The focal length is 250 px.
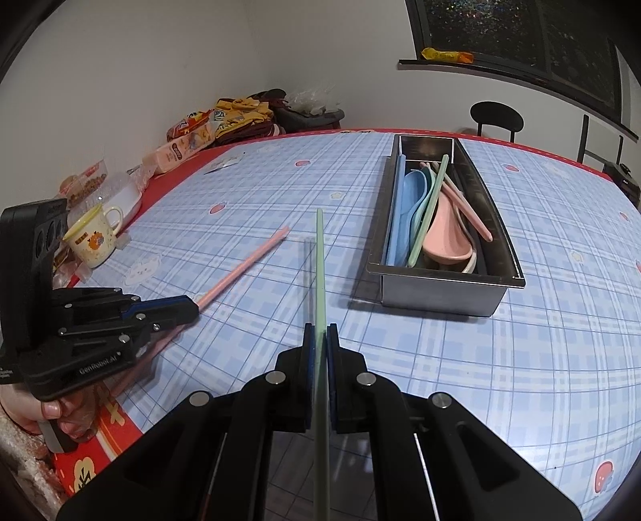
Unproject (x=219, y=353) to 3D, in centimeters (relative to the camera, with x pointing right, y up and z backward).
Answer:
(-7.1, -6.2, -15.9)

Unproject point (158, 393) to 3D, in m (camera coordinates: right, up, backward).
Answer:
(-0.121, -0.096, -0.138)

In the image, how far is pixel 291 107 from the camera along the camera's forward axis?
3.069ft

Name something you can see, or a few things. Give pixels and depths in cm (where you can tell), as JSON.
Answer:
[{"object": "metal utensil tray", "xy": [440, 287], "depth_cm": 13.3}, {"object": "yellow-rimmed mug", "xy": [95, 237]}]

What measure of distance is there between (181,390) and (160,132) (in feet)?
3.092

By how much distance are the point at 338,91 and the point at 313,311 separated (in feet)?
4.177

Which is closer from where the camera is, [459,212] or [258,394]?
[258,394]

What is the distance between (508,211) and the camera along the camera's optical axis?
0.695 ft

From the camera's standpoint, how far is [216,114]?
0.860 m

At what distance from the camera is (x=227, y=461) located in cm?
4.1

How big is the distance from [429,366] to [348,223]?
0.157 metres

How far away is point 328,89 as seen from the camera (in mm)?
1043

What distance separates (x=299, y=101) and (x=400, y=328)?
3.637ft

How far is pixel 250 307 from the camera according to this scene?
187 millimetres

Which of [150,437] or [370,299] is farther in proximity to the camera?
[370,299]

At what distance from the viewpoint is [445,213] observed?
0.188 meters

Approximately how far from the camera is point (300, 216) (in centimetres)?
26.8

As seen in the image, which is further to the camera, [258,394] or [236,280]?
[236,280]
